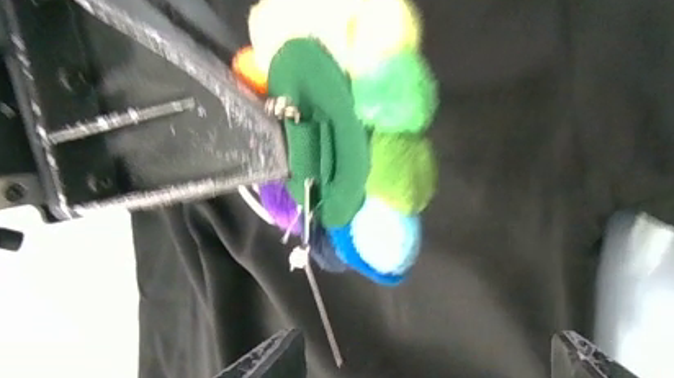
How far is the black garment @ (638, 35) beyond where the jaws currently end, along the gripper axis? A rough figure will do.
To be level with the black garment @ (638, 35), the gripper must still advance 6 cm.
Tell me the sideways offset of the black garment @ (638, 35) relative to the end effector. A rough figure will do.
With respect to the gripper tips, the lateral displacement of the black garment @ (638, 35) is 5 cm to the right.
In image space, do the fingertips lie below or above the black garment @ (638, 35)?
In the 2D image, the fingertips are below the black garment @ (638, 35).
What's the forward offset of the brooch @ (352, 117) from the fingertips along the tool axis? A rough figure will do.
The forward distance from the fingertips along the gripper's pointing direction to the brooch @ (352, 117) is 3 cm.
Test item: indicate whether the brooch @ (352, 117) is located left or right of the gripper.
To line up with the brooch @ (352, 117), the gripper must shift left.
